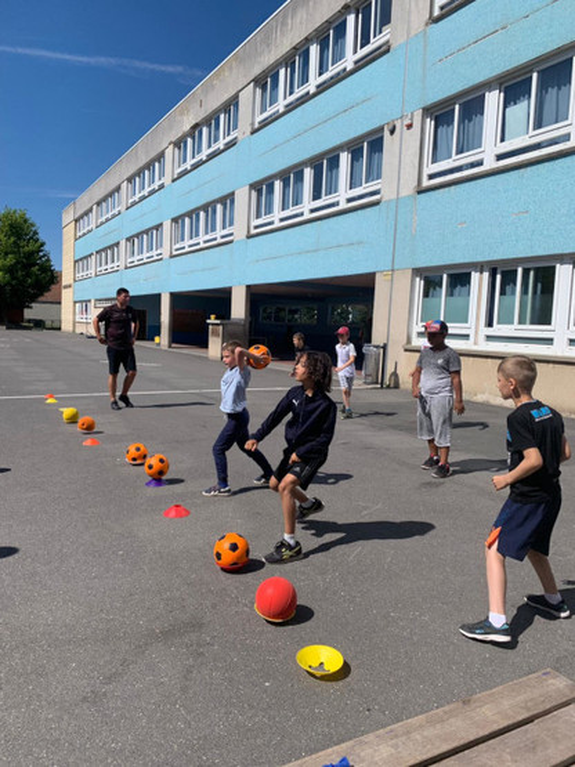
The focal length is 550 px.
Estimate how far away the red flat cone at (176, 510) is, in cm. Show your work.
Edges: (163, 513), (189, 513)
Physical size ≈ 23.5 cm
Apparent size = 189 − 163 = 26 px
Distance from the camera = focal length × physical size ÷ apparent size = 550 × 23.5 ÷ 26 = 497.1 cm
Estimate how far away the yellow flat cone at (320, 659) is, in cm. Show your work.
Edges: (296, 660), (344, 660)
Physical size ≈ 23.8 cm
Apparent size = 344 − 296 = 48 px
Distance from the camera = focal length × physical size ÷ apparent size = 550 × 23.8 ÷ 48 = 272.7 cm
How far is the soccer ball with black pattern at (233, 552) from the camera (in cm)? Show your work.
Edges: (230, 532), (230, 572)
Physical size ≈ 27.0 cm
Apparent size = 572 − 532 = 40 px
Distance from the camera = focal length × physical size ÷ apparent size = 550 × 27.0 ÷ 40 = 371.2 cm
